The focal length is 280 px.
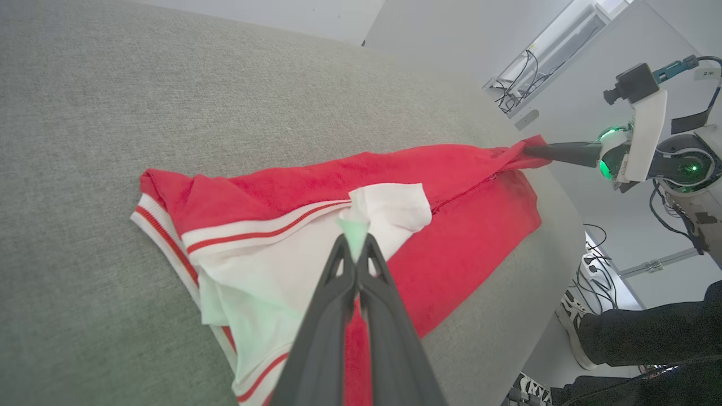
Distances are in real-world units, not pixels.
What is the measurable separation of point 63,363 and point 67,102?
0.497 ft

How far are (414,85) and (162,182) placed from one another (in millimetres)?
370

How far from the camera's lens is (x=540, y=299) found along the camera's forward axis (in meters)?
0.32

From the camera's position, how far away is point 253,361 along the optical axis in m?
0.13

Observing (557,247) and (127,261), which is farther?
(557,247)

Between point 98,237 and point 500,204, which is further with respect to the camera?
point 500,204

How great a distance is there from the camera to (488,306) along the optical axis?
263 millimetres

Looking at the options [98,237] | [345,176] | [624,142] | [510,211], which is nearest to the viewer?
[98,237]

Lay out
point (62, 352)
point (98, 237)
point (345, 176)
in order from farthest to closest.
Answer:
point (345, 176)
point (98, 237)
point (62, 352)

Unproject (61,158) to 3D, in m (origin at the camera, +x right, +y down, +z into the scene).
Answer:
(-0.166, -0.020, 0.146)

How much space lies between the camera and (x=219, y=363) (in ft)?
0.45

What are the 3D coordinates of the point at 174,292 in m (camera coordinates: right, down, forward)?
(-0.096, 0.052, 0.141)

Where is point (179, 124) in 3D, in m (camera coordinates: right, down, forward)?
(-0.125, -0.048, 0.191)

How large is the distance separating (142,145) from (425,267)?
0.23m

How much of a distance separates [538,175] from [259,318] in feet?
1.75

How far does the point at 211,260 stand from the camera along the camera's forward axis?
0.467 feet

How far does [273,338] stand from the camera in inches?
5.40

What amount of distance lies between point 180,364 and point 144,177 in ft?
0.33

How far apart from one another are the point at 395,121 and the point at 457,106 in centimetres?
19.6

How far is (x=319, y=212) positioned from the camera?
194 mm

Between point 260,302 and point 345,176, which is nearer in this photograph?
point 260,302

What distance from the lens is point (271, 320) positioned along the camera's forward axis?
141 mm

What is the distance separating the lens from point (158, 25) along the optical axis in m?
0.24
